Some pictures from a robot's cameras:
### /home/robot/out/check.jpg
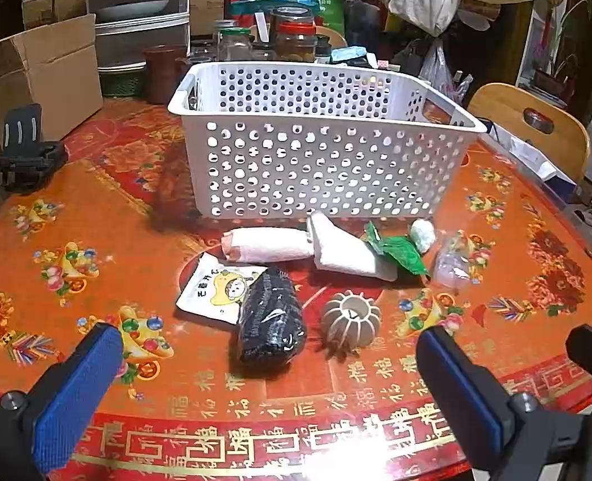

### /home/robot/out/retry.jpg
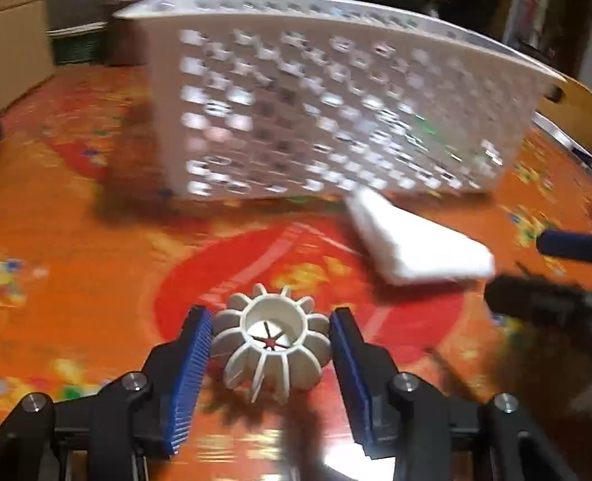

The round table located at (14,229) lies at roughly 18.0 centimeters from the camera.
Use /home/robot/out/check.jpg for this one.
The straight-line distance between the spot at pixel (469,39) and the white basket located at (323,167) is 110.7 centimeters.
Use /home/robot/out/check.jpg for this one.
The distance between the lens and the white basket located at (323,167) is 29.7 centimeters.
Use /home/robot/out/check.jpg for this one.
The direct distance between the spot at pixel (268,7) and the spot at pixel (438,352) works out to 125.3 centimeters.
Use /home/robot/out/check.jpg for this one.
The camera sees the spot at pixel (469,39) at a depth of 96.8 centimeters.
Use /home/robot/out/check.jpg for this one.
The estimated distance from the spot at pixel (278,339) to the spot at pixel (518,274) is 28.5 centimeters.
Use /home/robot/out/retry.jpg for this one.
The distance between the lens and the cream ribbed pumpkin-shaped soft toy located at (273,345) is 11.6 centimeters.
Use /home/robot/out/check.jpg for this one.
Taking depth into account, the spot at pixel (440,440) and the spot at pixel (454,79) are 108.7 centimeters apart.
